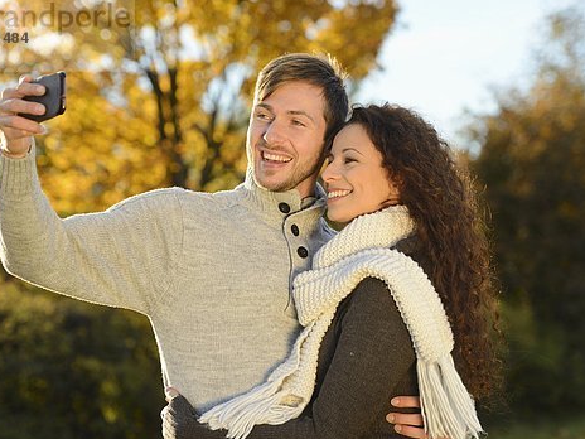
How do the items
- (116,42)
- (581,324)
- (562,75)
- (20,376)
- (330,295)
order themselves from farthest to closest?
1. (562,75)
2. (581,324)
3. (116,42)
4. (20,376)
5. (330,295)

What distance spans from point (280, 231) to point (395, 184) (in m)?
0.39

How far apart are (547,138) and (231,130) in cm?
406

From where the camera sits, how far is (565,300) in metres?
11.0

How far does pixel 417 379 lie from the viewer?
2.73m

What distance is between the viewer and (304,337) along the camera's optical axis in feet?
9.01

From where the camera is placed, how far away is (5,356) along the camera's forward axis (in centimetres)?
731

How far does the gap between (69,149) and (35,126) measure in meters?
6.78

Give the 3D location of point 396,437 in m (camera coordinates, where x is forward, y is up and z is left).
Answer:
(2.73, -0.59, -0.28)

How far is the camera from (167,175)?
888cm

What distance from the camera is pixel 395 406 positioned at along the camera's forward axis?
2.72 metres

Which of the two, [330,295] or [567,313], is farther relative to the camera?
[567,313]

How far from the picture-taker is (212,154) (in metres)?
9.53

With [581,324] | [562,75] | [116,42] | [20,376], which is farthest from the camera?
[562,75]

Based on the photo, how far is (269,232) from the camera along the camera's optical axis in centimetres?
303

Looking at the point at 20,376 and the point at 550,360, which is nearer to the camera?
the point at 20,376

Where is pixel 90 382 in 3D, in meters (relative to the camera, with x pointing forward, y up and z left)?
(7.63, -1.24, 1.53)

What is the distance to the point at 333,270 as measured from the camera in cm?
276

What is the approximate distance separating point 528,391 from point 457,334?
7897 millimetres

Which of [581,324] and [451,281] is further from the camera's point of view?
[581,324]

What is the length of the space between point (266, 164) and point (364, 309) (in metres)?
0.67

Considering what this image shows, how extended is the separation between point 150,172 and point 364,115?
6.05m

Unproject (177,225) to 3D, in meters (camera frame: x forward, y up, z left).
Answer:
(2.89, -0.02, 0.33)
